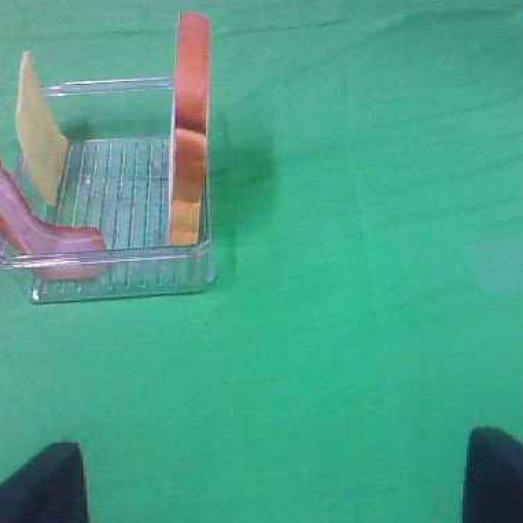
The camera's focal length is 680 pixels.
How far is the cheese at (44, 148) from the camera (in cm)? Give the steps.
Physical size ≈ 10.9 cm
Endpoints: (24, 52), (56, 204)
Apparent size = √((56 - 24)² + (204 - 52)²) = 155 px
Distance from the camera = focal length × physical size / apparent size = 680 × 10.9 / 155 = 47.8 cm
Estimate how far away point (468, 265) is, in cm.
47.0
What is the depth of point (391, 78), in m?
0.609
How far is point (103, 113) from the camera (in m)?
0.583
